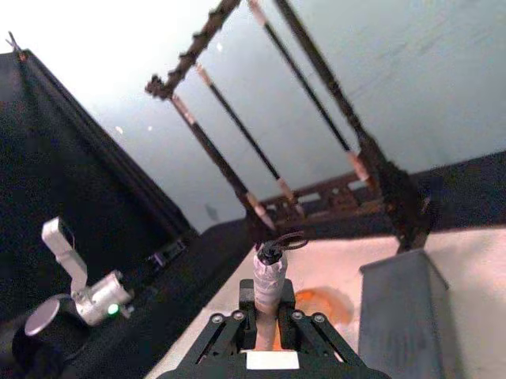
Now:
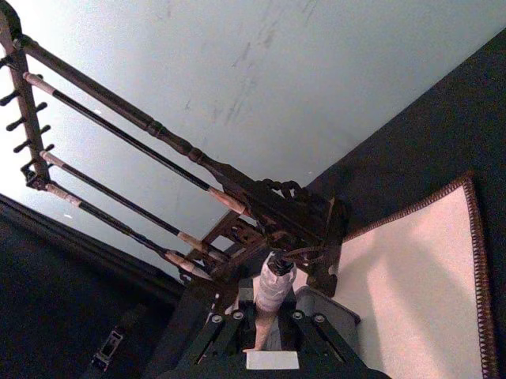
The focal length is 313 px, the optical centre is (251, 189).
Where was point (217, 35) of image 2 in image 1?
[381, 25]
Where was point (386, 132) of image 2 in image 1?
[487, 161]
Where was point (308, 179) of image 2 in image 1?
hidden
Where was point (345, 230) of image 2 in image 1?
[435, 224]
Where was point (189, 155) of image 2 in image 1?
[349, 118]
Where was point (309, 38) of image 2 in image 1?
[464, 59]
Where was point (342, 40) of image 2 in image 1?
[493, 71]
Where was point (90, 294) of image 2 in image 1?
[113, 208]
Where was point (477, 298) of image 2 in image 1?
out of view
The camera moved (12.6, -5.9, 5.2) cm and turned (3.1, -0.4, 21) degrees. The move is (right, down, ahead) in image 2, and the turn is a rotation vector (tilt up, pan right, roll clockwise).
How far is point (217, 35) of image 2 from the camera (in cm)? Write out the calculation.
Match in image 1: (381, 25)
Lens distortion: small
Without the rotation = (381, 25) rotated by (-3.1, 0.4, -21) degrees = (317, 11)
Disparity in x = 317 − 217 = 100 px
Pixels from centre = 317 − 251 = 66 px
Depth = (focal length × move right − pixels from centre × move ahead) ÷ disparity = (313 × 12.6 − 66 × 5.2) ÷ 100 = (3943.8 − 343.2) ÷ 100 = 3600.6 ÷ 100 = 36.0 cm
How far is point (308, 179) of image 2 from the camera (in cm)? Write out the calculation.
Match in image 1: hidden, so can't triangulate
Estimated depth ≈ 48.5 cm
